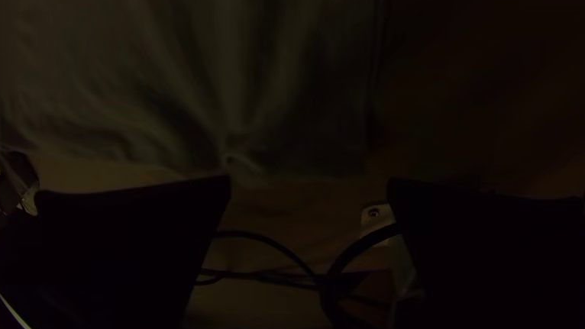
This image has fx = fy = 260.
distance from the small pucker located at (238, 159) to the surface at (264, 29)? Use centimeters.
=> 7.1 centimeters.
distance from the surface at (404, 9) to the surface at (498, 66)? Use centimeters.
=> 6.7 centimeters.
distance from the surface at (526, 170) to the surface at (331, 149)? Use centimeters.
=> 17.0 centimeters.
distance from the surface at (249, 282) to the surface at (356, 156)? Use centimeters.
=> 20.8 centimeters.
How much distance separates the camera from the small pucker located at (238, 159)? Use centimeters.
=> 14.4 centimeters.
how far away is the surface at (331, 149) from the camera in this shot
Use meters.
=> 0.139 meters.
